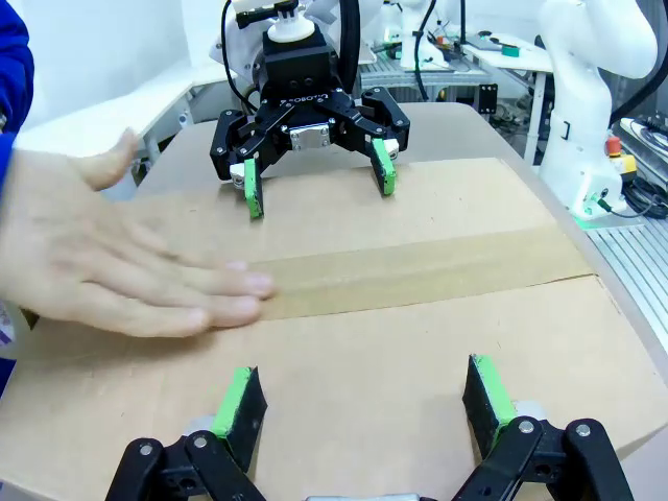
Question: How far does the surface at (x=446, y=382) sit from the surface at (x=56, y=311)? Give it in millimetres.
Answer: 173 mm

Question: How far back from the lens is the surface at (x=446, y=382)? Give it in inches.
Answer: 5.6 in

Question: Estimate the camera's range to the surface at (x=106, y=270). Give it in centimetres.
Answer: 16.0 cm

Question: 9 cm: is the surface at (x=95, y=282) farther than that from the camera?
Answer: yes

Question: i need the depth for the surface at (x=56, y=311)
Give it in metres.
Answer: 0.140 m

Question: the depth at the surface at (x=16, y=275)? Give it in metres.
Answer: 0.127 m

